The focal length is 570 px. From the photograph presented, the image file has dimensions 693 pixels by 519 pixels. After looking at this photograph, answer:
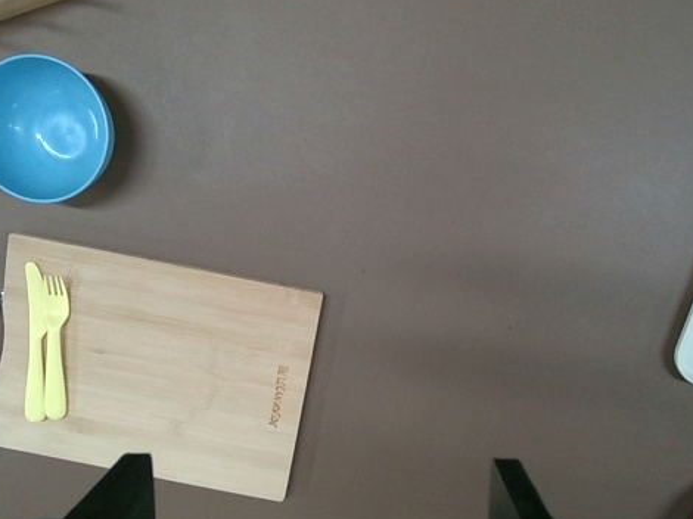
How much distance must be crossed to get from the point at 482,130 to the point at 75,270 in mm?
439

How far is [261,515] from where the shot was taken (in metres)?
0.635

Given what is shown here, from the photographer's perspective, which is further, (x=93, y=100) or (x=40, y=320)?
(x=40, y=320)

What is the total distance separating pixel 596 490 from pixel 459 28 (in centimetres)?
51.6

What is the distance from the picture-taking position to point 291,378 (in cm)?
60.1

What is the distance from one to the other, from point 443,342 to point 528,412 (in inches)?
4.84

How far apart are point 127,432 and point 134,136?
31.4 centimetres

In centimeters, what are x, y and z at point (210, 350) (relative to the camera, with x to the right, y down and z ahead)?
(-14.3, 9.5, 59.9)

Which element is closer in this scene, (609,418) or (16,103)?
(16,103)

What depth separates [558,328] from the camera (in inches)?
23.57

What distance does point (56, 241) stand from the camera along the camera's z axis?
0.593 meters

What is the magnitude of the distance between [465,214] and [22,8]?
47.8 cm

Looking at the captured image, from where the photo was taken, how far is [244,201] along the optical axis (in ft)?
1.935

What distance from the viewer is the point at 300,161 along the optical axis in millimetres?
583

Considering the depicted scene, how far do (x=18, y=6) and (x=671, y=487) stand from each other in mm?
846

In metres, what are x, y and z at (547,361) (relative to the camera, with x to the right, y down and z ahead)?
(0.216, 0.110, 0.604)

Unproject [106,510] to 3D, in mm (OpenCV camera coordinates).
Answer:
(-52, 55, 123)

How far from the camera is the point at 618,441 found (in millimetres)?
614

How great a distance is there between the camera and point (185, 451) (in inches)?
24.25

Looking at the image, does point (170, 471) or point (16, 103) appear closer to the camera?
point (16, 103)

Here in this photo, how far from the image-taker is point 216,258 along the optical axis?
59.8 centimetres
